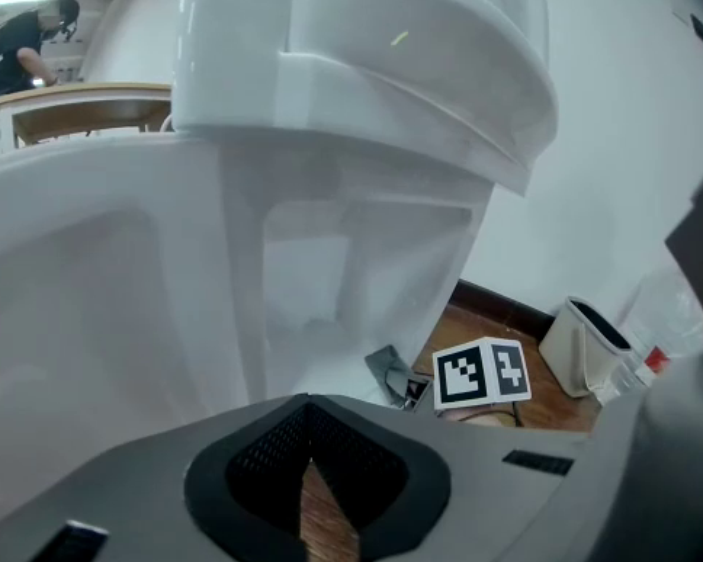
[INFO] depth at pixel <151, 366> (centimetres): 6.2
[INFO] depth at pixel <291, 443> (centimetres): 8.1
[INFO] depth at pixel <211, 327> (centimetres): 8.6
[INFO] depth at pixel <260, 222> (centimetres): 9.3
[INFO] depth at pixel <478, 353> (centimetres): 20.5
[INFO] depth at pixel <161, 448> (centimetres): 4.6
